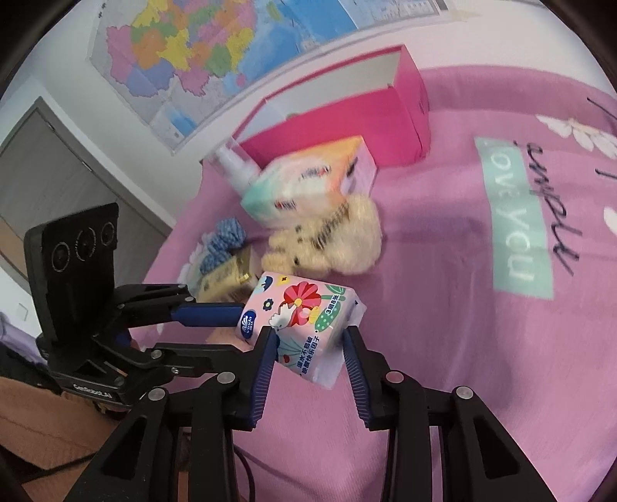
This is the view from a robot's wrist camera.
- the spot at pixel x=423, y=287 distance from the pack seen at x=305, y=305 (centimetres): 8.6
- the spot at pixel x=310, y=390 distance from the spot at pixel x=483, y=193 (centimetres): 21.0
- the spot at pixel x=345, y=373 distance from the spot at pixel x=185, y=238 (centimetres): 45.0
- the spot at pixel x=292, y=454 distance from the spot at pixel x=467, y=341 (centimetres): 13.8
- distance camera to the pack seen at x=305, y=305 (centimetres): 12.4
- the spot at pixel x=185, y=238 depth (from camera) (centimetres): 46.1
